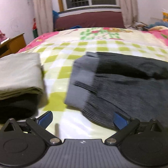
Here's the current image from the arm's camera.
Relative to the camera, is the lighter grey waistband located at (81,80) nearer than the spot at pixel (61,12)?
yes
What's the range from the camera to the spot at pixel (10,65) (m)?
approx. 0.229 meters
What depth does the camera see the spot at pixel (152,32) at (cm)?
approx. 72.3 centimeters
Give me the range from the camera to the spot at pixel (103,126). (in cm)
approx. 15.3 centimeters
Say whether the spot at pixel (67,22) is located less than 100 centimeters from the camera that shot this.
no
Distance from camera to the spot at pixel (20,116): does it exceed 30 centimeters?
no
